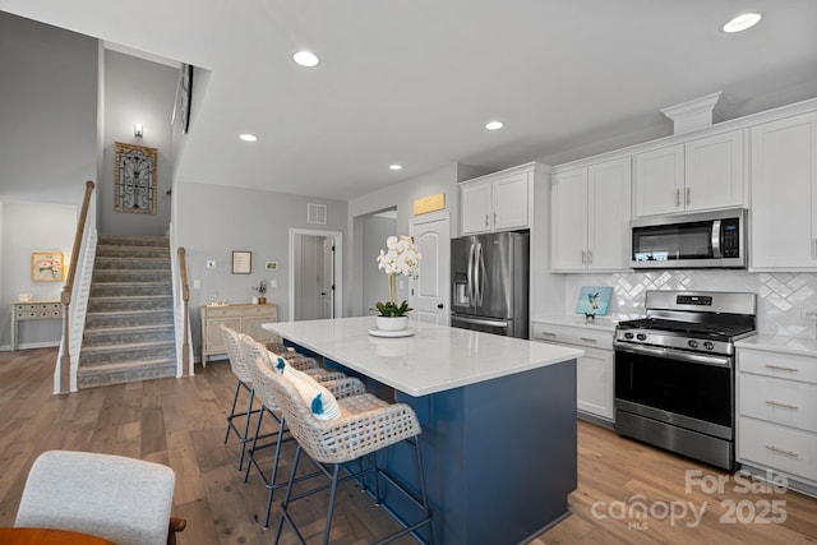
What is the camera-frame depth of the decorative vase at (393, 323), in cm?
254.9
